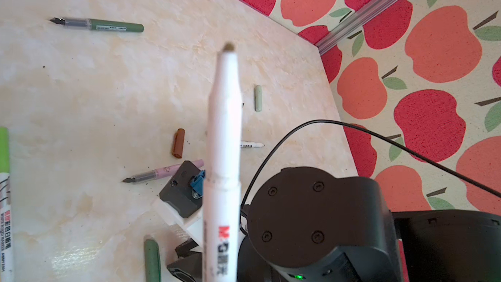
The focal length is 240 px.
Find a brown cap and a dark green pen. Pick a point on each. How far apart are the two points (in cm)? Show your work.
Brown cap: at (179, 143), depth ≈ 34.5 cm
Dark green pen: at (100, 24), depth ≈ 32.2 cm
Difference in the image plane ≈ 17.6 cm
Depth difference = 34.5 − 32.2 = 2.3 cm
Straight-line distance = √(difference in the image plane² + depth difference²) = √(17.6² + 2.3²) = 17.7 cm
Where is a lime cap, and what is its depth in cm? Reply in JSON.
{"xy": [0, 151], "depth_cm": 21.9}
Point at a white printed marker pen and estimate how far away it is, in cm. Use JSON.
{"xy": [222, 177], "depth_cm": 6.3}
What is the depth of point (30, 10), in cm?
28.2
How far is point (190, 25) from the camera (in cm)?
45.1
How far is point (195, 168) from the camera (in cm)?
21.8
